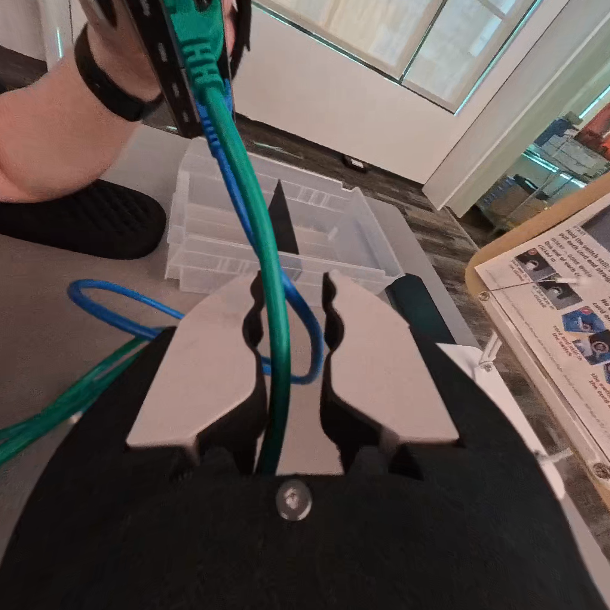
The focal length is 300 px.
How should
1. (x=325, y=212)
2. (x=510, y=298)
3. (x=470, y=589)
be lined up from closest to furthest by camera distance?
(x=470, y=589) < (x=510, y=298) < (x=325, y=212)

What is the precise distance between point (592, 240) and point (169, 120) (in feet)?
8.110

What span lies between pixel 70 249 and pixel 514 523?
0.423 m

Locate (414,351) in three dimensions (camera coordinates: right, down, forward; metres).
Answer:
(0.031, 0.013, 0.087)

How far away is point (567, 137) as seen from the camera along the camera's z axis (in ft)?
9.217

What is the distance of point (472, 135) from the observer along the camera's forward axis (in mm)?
2949

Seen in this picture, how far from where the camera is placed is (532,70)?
8.185ft

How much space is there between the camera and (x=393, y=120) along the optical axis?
2806 millimetres

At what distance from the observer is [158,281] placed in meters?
0.360

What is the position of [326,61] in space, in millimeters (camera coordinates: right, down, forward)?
(170, -1964, 2314)

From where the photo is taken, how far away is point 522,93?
8.424ft

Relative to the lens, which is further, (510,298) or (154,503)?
(510,298)

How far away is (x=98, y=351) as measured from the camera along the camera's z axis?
0.286 m

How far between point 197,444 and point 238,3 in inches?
8.49

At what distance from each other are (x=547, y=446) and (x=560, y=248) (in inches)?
69.07

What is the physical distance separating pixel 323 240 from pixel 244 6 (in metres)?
0.411

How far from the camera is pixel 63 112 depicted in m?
0.245

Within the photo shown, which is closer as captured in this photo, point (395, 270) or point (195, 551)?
point (195, 551)

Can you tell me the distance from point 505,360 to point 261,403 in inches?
89.70

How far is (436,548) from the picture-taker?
4.7 cm

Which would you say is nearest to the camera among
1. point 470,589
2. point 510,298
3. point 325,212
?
point 470,589

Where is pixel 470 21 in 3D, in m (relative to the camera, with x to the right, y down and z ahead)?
(1.337, -2.315, 2.353)

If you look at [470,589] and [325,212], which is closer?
[470,589]
